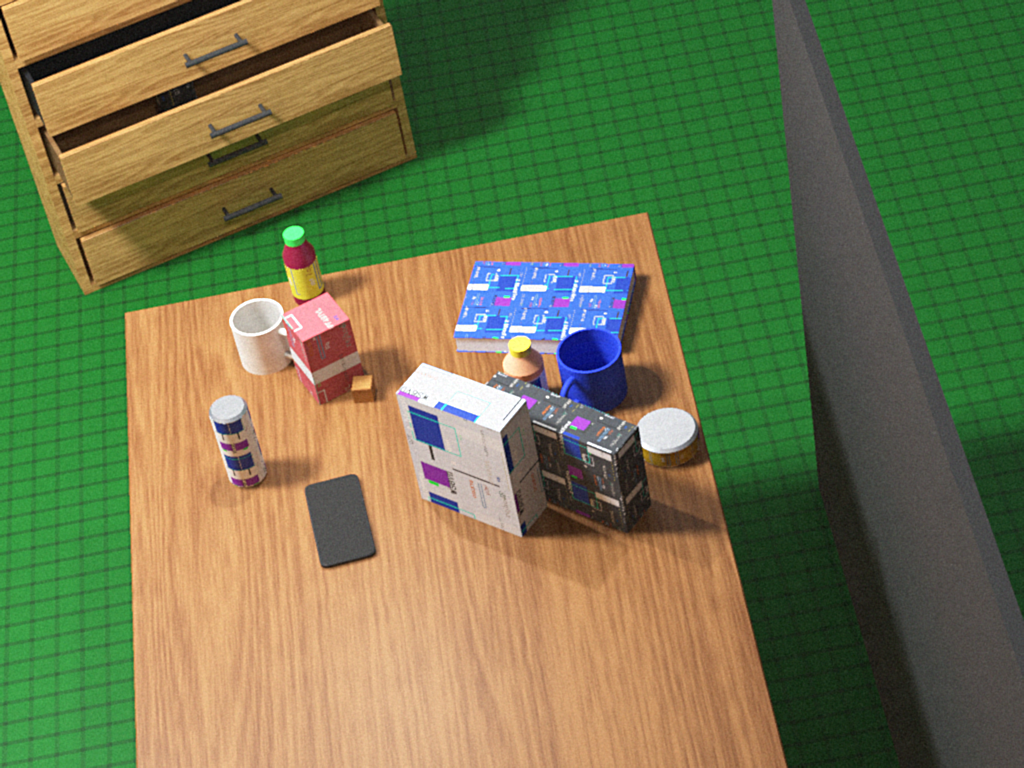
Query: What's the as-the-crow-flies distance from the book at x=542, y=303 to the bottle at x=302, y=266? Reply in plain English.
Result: They're about 0.36 meters apart.
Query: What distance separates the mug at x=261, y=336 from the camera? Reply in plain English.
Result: Estimated at 3.80 meters.
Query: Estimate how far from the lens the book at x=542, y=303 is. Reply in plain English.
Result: Somewhere near 3.83 meters.
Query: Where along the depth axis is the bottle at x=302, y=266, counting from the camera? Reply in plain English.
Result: Close to 3.89 meters.
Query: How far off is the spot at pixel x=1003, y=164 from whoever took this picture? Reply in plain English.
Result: 4.96 meters from the camera.
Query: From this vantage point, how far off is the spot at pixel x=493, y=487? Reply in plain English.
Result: The depth is 3.50 meters.
